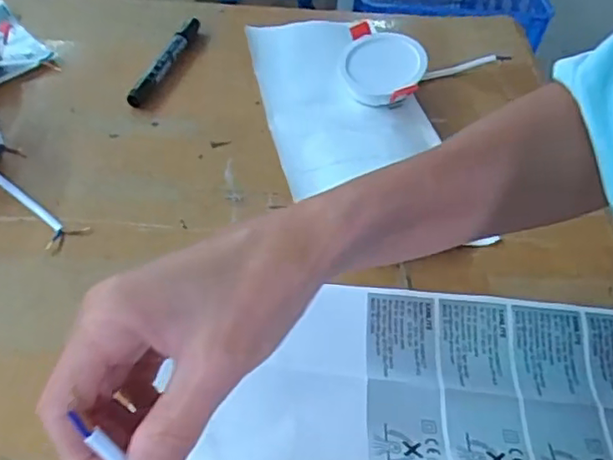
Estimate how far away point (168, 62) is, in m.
0.543
